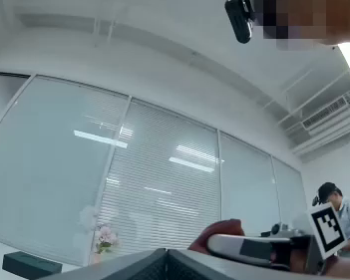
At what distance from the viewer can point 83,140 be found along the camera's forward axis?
118.7 cm

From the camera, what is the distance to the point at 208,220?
1.24 m

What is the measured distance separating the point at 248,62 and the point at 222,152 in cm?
165.2

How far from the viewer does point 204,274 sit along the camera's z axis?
5.9 centimetres

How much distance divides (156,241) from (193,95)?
189.0 centimetres

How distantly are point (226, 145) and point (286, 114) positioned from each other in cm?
216.2

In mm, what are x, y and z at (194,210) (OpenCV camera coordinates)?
(177, 627, 1238)

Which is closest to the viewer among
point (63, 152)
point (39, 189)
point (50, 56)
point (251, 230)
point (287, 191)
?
point (39, 189)

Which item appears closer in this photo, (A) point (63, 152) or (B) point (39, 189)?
(B) point (39, 189)

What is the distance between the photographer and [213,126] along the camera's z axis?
1.97 m

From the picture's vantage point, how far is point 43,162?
948mm

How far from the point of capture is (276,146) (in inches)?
100.73

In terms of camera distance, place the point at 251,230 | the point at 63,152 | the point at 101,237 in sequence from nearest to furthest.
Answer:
the point at 101,237
the point at 63,152
the point at 251,230

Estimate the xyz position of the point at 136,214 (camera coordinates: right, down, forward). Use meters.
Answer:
(-0.299, 0.564, 1.024)

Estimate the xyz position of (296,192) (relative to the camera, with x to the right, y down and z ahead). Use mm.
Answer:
(2182, 821, 2163)

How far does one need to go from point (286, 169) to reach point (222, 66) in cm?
213.8

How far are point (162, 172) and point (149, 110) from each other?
0.74 m

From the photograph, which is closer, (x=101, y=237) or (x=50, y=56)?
(x=101, y=237)

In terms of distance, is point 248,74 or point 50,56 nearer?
point 50,56

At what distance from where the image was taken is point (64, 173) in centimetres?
97.4

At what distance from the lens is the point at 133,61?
211.3 centimetres

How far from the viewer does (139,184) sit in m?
1.17

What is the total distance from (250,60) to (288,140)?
6.313 ft
